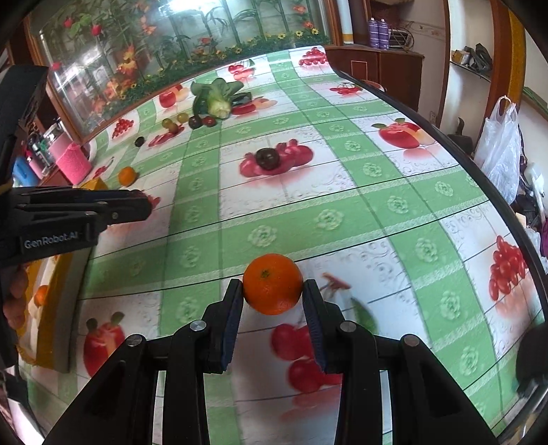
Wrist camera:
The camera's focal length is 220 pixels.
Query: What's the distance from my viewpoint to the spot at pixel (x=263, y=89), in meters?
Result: approx. 0.435 m
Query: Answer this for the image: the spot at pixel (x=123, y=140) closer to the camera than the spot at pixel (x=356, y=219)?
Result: no
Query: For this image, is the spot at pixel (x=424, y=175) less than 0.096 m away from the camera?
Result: no
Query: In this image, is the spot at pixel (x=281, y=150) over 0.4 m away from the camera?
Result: no
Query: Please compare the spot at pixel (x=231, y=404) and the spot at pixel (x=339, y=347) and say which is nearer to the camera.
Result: the spot at pixel (x=339, y=347)
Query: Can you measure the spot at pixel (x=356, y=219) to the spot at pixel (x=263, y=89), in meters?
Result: approx. 0.415 m
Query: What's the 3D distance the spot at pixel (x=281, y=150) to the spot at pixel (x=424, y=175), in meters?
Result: approx. 0.171 m
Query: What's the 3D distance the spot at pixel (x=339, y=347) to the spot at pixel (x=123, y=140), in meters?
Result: approx. 0.666 m
